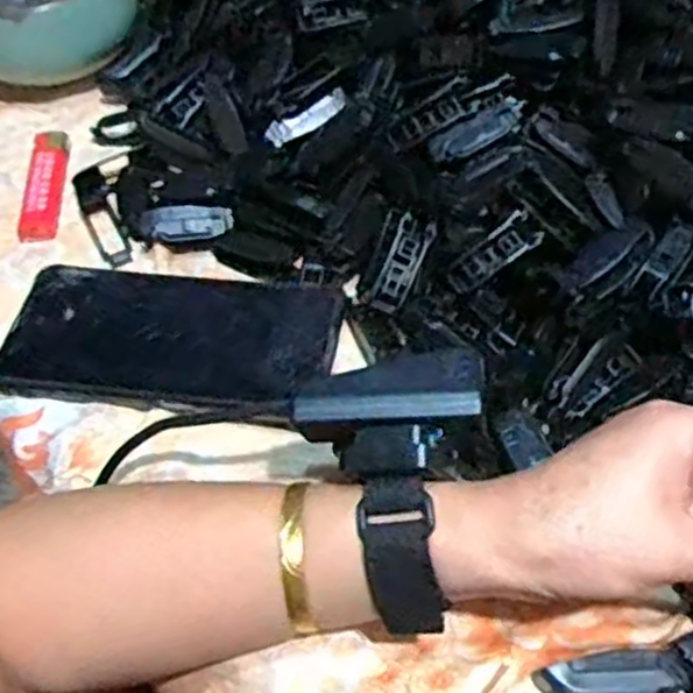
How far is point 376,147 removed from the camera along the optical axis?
17.23 inches

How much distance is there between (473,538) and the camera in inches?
10.90

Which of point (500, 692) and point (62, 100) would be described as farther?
point (62, 100)

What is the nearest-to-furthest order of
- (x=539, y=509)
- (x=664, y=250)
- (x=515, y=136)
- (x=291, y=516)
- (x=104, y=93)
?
(x=539, y=509) < (x=291, y=516) < (x=664, y=250) < (x=515, y=136) < (x=104, y=93)

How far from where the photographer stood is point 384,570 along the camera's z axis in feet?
0.96

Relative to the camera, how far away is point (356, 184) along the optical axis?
0.44 m

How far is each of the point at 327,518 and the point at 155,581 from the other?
0.07 meters

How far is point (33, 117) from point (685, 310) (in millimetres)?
407

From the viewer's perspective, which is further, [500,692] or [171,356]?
[171,356]

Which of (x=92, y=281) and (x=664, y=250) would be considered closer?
(x=664, y=250)

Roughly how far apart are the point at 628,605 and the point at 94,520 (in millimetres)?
216

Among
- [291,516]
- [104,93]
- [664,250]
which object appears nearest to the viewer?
[291,516]

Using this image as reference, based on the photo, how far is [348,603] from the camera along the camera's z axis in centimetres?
30.0

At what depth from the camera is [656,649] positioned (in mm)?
323

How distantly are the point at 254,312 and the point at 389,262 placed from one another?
72mm

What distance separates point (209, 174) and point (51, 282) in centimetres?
10.1

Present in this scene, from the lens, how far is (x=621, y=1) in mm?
399

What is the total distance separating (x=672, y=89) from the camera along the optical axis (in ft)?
1.25

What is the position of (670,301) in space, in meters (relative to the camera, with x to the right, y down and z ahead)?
(0.142, -0.020, 0.365)

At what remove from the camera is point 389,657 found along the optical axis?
334 mm

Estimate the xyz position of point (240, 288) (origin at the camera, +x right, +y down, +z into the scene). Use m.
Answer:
(-0.054, -0.030, 0.425)

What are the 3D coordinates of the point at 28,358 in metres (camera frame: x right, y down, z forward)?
(-0.157, 0.006, 0.413)

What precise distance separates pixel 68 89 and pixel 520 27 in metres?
0.29
